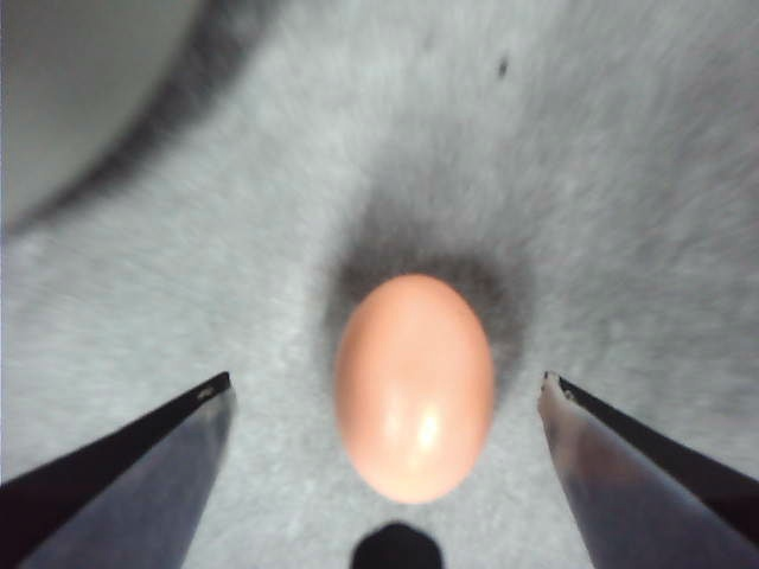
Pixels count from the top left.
Input: The gripper needs to line up with the egg @ column 414, row 387; what side-to-side move does that take? Answer in a sentence.
Output: The left/right gap between the gripper fingers and the egg @ column 414, row 387 measures 0.6 cm to the right.
